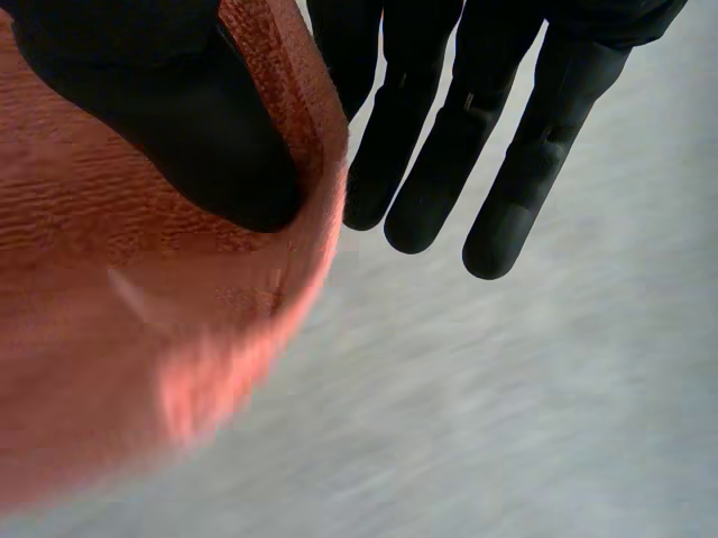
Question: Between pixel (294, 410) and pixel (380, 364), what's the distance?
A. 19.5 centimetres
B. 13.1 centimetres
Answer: B

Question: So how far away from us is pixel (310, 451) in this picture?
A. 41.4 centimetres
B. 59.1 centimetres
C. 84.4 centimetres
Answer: B

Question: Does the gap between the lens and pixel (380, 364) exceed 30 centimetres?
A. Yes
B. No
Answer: A

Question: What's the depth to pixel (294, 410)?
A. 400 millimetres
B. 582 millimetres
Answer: B

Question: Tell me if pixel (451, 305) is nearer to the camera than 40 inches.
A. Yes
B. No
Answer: A

